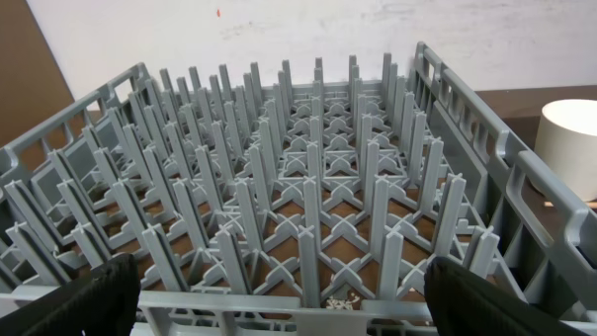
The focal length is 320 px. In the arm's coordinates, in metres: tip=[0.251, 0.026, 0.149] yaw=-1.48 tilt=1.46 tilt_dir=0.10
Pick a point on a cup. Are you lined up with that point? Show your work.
Cup: at (567, 129)
Spot straight below the gripper: below the image
Offset right in the image ≈ 0.244 m
Offset up in the image ≈ 0.185 m
Image right, in the arm's axes = (cos(yaw), sin(yaw)) = (cos(-1.48), sin(-1.48)) = (0.091, -0.996)
Image up, in the arm's axes = (-sin(yaw), cos(yaw)) = (0.996, 0.091)
Move = offset right × image right + offset up × image up = 0.244 × (0.091, -0.996) + 0.185 × (0.996, 0.091) = (0.206, -0.226) m
Target = tip + move = (0.251, 0.026) + (0.206, -0.226) = (0.457, -0.200) m
Length of the move = √(0.206² + (-0.226)²) = 0.306 m
Lined up (within 0.02 m)? 0.306 ≥ 0.02, so no
